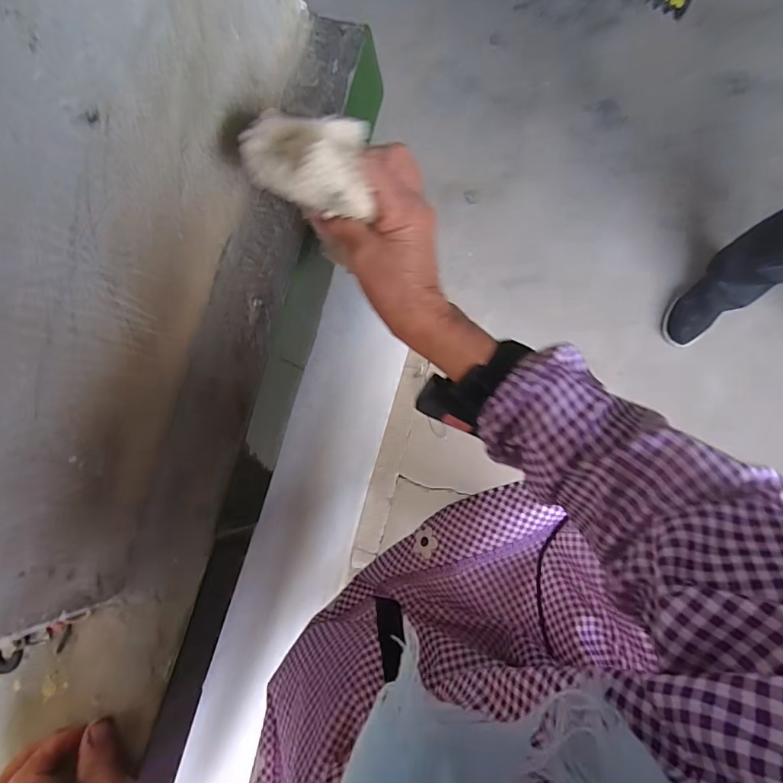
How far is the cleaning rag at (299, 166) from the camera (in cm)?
30.3
